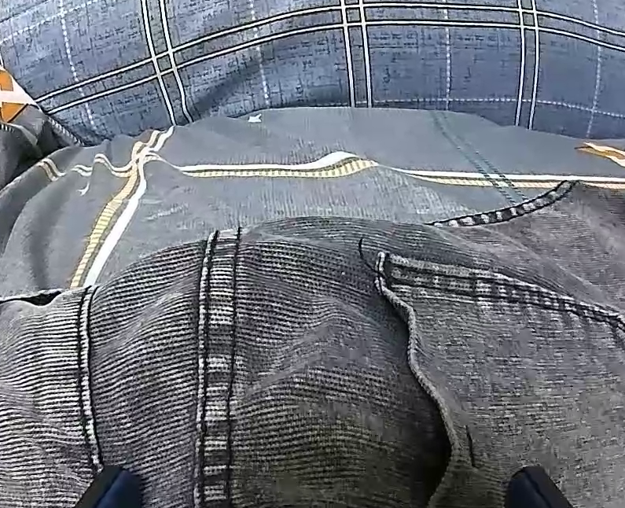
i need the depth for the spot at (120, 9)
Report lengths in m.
0.353

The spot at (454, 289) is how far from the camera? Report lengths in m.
0.141

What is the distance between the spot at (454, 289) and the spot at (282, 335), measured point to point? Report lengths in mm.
57

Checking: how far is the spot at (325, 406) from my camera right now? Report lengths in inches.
4.0

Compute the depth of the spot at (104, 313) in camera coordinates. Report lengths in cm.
12.6

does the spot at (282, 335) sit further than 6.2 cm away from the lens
Yes.

